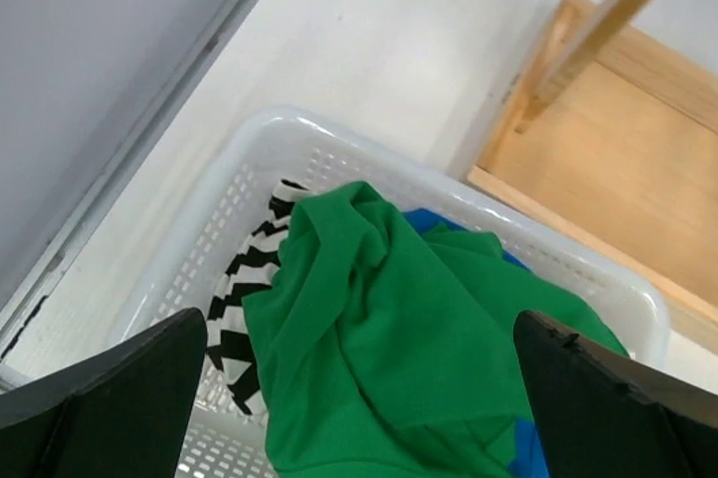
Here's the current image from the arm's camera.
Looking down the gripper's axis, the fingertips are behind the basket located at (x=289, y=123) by 9.1 in.
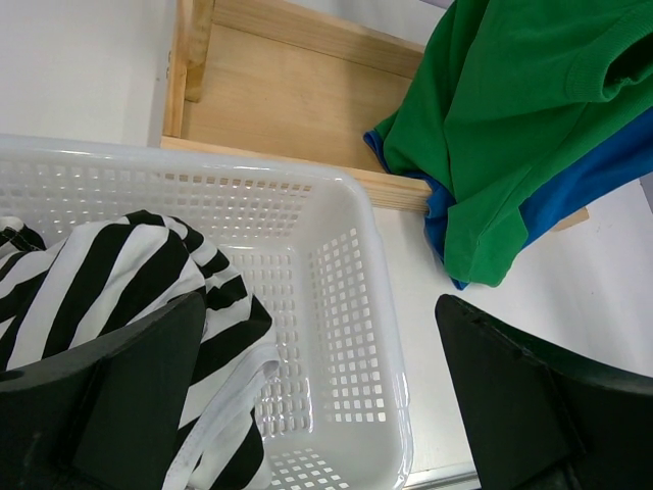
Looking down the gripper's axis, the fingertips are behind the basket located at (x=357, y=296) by 4.3 in.
